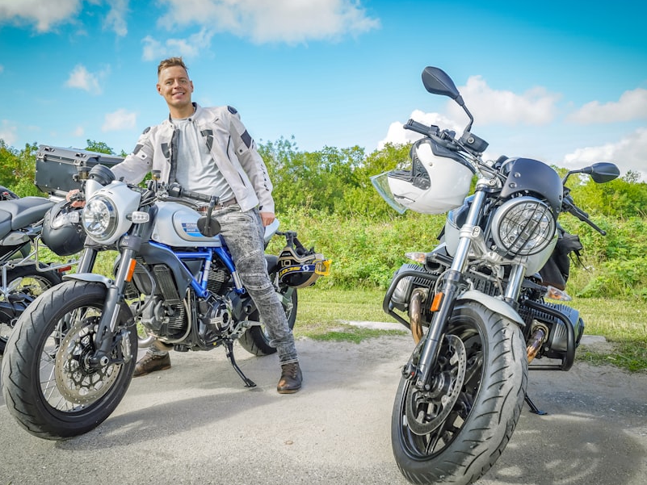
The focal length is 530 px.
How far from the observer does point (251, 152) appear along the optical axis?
3.82 metres

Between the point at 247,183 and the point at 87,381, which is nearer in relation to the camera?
the point at 87,381

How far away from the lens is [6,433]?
9.27 ft

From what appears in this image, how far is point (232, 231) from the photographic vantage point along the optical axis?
3.59 metres

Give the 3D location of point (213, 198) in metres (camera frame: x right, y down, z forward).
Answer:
(-0.71, -0.29, 3.39)

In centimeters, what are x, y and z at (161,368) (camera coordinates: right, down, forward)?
(-128, 99, 412)

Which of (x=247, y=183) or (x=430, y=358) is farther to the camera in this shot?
(x=247, y=183)

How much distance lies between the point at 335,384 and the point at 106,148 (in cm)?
1836

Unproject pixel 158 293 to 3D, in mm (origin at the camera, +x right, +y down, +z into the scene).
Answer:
(-1050, 324, 3330)

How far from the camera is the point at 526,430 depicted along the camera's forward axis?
2.91 metres

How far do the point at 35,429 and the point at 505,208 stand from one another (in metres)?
2.55

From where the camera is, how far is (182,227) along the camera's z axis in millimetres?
3355

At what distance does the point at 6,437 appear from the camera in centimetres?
277

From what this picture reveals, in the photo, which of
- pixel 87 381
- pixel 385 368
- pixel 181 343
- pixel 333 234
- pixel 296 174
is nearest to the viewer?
pixel 87 381

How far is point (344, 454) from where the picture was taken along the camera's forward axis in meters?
2.60

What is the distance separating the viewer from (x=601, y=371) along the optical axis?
160 inches

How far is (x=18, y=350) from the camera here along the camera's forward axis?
99.4 inches

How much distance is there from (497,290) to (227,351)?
6.13ft

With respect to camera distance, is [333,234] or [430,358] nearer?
[430,358]

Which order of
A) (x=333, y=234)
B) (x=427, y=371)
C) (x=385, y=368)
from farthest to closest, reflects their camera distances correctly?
1. (x=333, y=234)
2. (x=385, y=368)
3. (x=427, y=371)

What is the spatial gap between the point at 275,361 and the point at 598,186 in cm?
2660

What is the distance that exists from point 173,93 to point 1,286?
2042 millimetres

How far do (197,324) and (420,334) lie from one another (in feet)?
4.68
